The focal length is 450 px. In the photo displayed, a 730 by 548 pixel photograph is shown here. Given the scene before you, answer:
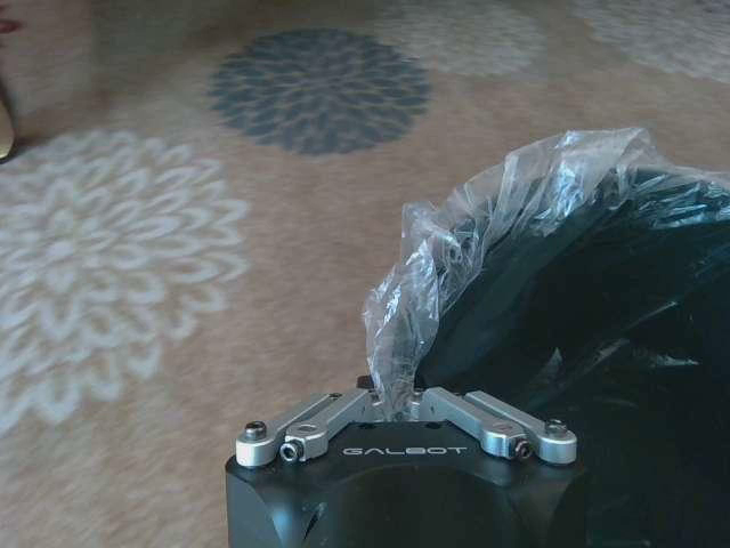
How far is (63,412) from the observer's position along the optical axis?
0.432 m

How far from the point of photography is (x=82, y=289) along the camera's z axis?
0.511 meters

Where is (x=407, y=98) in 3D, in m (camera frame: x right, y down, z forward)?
(0.068, -0.304, 0.752)

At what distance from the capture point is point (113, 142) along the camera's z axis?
2.147 ft

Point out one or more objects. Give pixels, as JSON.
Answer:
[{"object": "liner", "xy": [502, 230]}]

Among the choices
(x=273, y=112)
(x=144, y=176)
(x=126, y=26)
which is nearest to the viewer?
(x=144, y=176)

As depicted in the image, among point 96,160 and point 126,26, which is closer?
point 96,160

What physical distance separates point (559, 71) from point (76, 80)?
0.841 m

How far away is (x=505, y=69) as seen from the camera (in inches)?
32.28

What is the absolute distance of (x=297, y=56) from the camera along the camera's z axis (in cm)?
80.7

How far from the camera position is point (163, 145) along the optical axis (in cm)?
65.6

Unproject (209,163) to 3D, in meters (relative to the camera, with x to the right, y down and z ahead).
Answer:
(-0.225, -0.166, 0.639)

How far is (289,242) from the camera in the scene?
1.859 feet

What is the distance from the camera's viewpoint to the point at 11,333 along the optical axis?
0.475 meters

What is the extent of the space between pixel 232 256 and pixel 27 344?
0.230m

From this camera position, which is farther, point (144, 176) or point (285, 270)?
point (144, 176)

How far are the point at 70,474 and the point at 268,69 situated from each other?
66.9 cm

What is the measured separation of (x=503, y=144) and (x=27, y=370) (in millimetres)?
681
